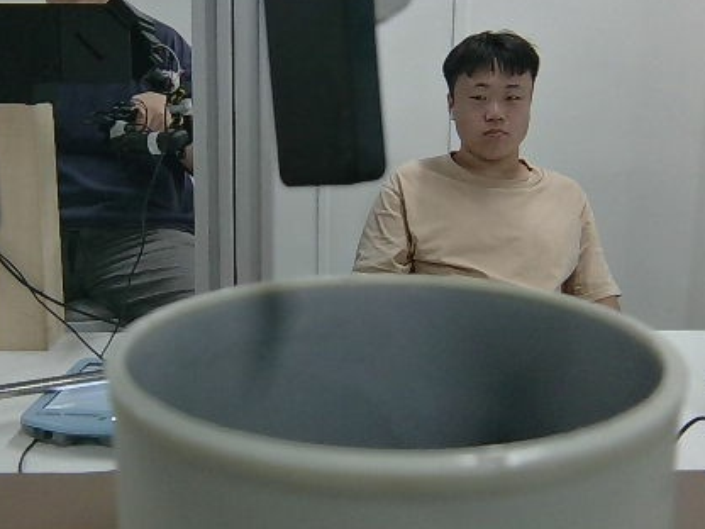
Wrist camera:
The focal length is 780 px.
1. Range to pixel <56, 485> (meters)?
Maybe 0.642 m.
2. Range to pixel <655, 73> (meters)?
Maybe 2.574 m.
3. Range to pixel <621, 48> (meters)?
Maybe 2.543 m.
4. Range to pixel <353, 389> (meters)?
Maybe 0.151 m.
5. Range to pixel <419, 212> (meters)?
Maybe 1.722 m.
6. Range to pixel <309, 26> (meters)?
Maybe 0.197 m.
